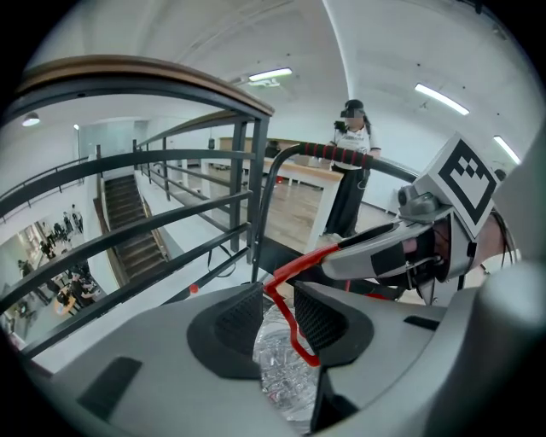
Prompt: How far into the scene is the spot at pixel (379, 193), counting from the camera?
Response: Around 10.4 feet

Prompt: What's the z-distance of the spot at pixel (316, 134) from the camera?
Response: Around 11.5 feet

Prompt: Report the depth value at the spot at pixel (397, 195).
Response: Around 8.8 feet

